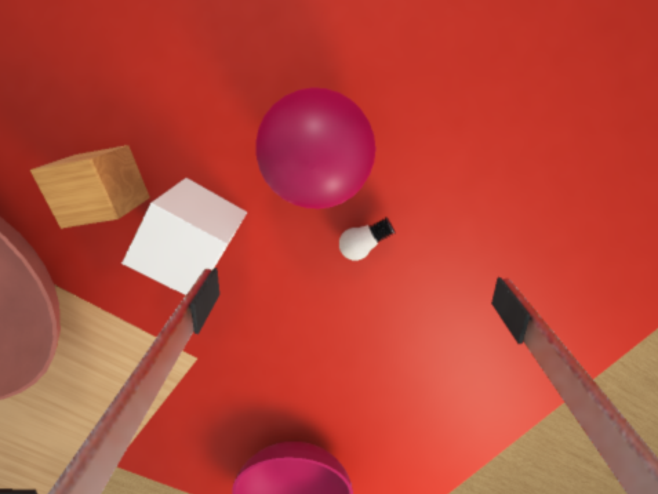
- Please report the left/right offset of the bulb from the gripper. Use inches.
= right by 0.4
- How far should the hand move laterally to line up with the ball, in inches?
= left by 0.7
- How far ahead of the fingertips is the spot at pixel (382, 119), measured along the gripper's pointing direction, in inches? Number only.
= 4.8
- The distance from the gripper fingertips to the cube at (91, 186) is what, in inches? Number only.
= 6.8
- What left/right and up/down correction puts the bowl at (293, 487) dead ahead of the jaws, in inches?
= left by 2.1, down by 13.1
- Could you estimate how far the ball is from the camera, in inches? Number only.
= 6.2
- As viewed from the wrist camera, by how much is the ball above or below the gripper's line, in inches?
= up by 1.4
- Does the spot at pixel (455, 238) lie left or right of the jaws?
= right
